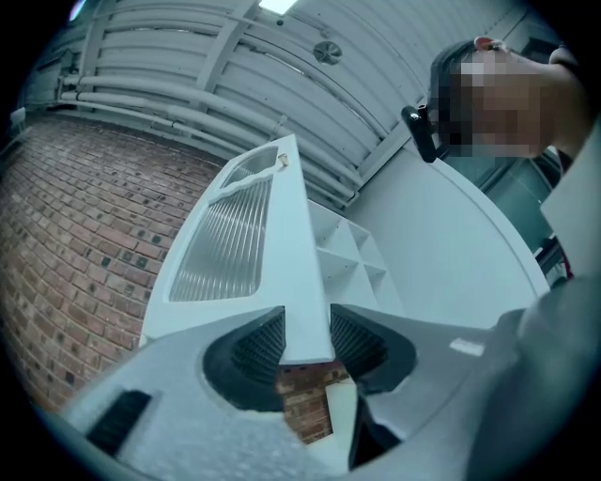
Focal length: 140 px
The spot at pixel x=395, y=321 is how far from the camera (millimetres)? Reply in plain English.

The z-distance from the camera to the spot at pixel x=395, y=321 is 61 mm.

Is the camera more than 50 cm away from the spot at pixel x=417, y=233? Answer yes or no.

yes

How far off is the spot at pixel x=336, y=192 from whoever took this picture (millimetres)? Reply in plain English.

The range from the camera to the spot at pixel x=336, y=192 is 1456 mm.

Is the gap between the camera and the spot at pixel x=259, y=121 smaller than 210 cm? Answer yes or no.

yes

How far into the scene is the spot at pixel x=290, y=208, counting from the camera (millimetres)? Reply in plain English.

The camera sees the spot at pixel x=290, y=208 at a depth of 152 mm.

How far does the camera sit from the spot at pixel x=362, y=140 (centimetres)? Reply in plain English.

From where the picture was taken, the spot at pixel x=362, y=140 is about 136.1 cm away.

